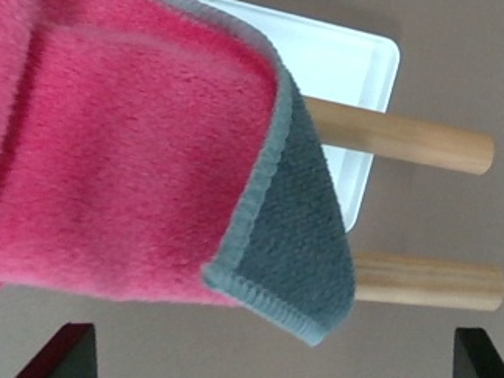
Left or right: which way does the white tray located at (339, 63) travel to reach the cloth located at (35, 117) in this shot?
Answer: Left.
If the gripper were moved 80 mm forward, would its fingertips stop short of the white tray located at (339, 63)? Write 1 for yes and 0 for no.
Answer: 1
When the cloth located at (35, 117) is the comparison point, does the white tray located at (339, 63) sit farther from the camera or closer to it?
Answer: Farther.
